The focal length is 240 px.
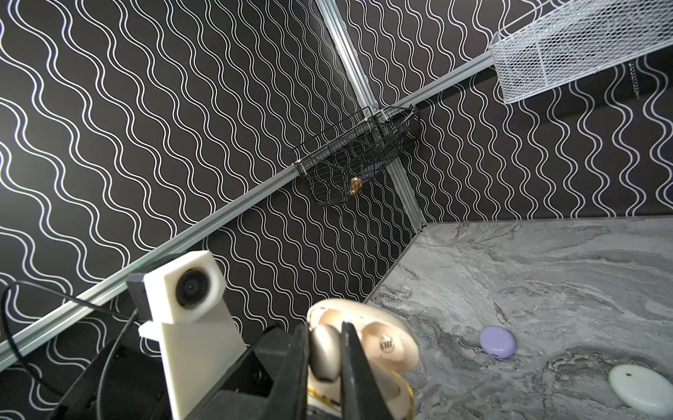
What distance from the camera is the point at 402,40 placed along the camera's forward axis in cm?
64.5

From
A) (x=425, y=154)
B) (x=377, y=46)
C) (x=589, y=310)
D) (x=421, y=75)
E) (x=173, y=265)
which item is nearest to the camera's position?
(x=173, y=265)

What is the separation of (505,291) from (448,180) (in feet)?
1.192

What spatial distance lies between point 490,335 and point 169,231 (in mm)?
600

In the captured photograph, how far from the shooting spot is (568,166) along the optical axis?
53.1cm

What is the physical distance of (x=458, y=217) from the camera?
0.779 metres

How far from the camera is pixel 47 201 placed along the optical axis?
364 mm

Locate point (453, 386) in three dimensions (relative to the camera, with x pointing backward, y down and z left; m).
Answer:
(-0.374, 0.272, -0.205)

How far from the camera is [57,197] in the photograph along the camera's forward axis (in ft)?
1.214

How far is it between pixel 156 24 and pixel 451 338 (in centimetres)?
80.6

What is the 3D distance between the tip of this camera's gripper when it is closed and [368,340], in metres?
0.023

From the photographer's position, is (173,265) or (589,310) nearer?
(173,265)

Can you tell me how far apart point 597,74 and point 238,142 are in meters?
0.727

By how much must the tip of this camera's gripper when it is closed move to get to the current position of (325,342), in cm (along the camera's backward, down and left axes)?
(1.4, -0.6, -0.2)

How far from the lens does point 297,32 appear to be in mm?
660

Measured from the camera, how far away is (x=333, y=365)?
0.072m

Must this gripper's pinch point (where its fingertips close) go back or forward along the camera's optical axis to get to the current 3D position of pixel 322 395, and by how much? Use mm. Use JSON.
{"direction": "back", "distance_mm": 33}

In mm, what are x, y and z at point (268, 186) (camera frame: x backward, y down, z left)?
(-552, -39, 132)

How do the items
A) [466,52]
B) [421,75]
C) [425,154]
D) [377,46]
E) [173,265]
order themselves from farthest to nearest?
[425,154] > [377,46] > [421,75] > [466,52] > [173,265]

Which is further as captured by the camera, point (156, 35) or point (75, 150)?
point (156, 35)

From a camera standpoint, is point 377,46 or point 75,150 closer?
point 75,150

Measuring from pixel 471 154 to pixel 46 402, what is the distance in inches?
38.36

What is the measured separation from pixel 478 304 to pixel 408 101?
51.9 centimetres

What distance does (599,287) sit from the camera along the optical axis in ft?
1.283

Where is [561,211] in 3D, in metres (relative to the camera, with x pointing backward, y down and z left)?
(-0.576, 0.017, -0.582)

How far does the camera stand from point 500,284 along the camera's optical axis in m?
0.487

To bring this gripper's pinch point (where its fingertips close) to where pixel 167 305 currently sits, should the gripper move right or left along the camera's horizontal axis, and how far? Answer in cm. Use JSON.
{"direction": "left", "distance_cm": 8.2}
